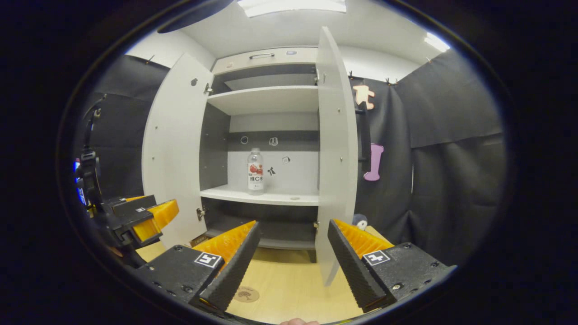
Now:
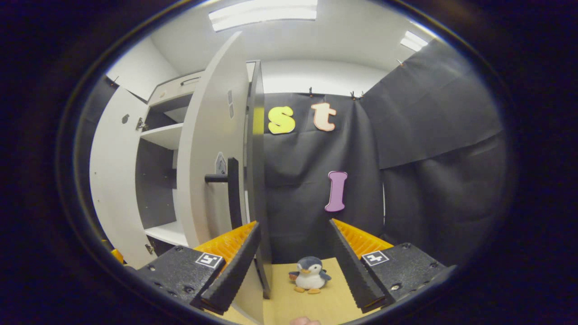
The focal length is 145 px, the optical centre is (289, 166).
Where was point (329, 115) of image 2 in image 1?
[369, 96]
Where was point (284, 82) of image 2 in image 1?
hidden
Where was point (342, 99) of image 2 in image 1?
[379, 84]
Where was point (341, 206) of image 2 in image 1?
[377, 176]
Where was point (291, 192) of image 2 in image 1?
hidden
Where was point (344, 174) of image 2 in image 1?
[381, 147]
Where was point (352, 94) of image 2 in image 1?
[387, 80]
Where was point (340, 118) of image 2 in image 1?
[378, 99]
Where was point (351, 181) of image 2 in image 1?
[387, 156]
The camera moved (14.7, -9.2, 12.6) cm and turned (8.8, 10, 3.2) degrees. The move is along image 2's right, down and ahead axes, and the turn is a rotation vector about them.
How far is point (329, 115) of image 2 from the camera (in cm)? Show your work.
Match in image 1: (369, 96)
Lens distortion: too large to triangulate
Estimated depth ~ 98.1 cm
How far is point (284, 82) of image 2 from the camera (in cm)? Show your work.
Match in image 1: hidden, so can't triangulate
Estimated depth ~ 107.5 cm
